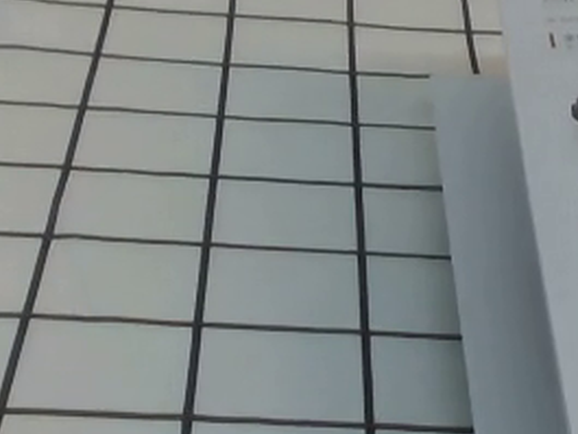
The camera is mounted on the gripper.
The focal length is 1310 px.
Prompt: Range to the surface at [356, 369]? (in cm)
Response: 36.7

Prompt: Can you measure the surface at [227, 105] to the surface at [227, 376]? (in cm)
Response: 14.9

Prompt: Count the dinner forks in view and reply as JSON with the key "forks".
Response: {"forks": 0}

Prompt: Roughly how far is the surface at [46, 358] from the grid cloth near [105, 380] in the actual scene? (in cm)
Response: 1.9

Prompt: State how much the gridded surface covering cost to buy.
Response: I can't tell its price from the photo.

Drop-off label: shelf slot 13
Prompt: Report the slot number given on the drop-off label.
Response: slot 13

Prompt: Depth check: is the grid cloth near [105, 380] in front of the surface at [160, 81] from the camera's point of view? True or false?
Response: True.

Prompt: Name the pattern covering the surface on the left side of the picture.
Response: a grid of dark lines

